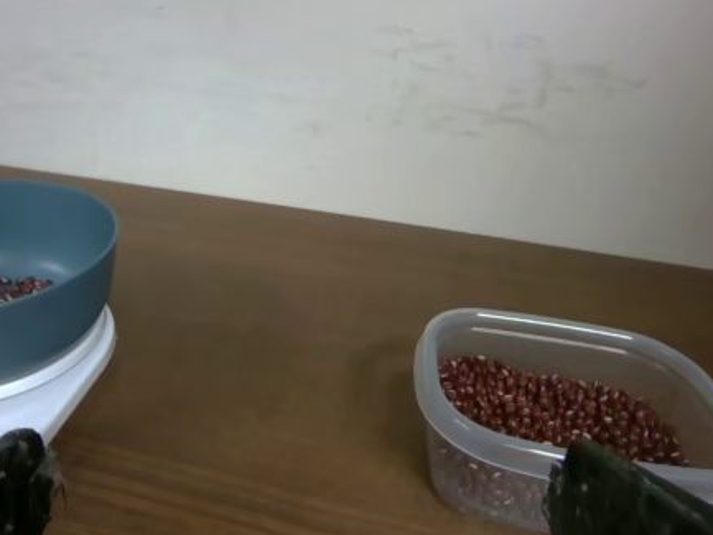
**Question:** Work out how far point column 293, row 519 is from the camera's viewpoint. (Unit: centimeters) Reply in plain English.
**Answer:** The range from the camera to point column 293, row 519 is 27.9 centimeters.

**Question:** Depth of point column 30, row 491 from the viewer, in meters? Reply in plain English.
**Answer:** From where the picture was taken, point column 30, row 491 is about 0.085 meters away.

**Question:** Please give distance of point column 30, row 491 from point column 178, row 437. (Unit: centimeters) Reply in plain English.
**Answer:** A string stretched from point column 30, row 491 to point column 178, row 437 would measure 24.4 centimeters.

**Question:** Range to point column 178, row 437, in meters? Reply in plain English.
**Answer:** Seen from the camera, point column 178, row 437 lies at a depth of 0.314 meters.

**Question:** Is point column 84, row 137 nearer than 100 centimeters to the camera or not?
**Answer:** yes

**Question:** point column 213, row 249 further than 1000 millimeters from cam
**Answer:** no

